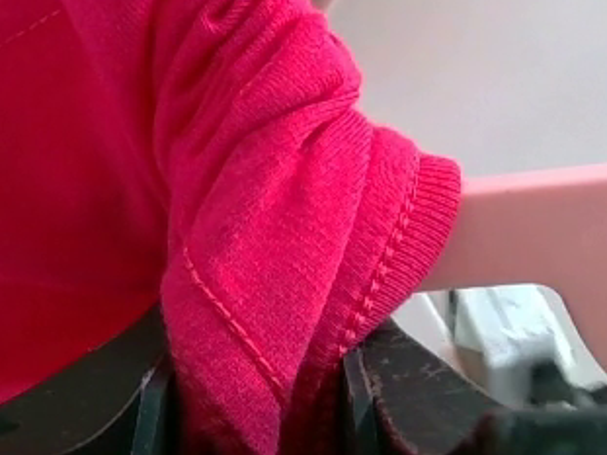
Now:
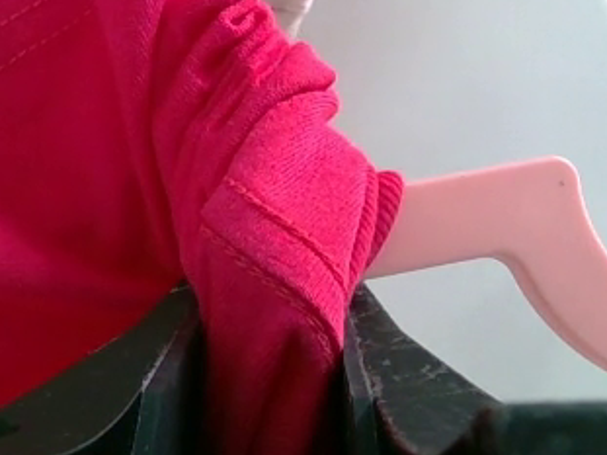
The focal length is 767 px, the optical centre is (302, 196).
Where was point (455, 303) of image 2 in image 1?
hidden
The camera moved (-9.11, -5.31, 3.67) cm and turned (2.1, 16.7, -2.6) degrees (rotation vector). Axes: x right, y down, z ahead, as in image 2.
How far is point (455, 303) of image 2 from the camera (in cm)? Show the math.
Match in image 1: hidden, so can't triangulate
Depth by eye: about 66.7 cm
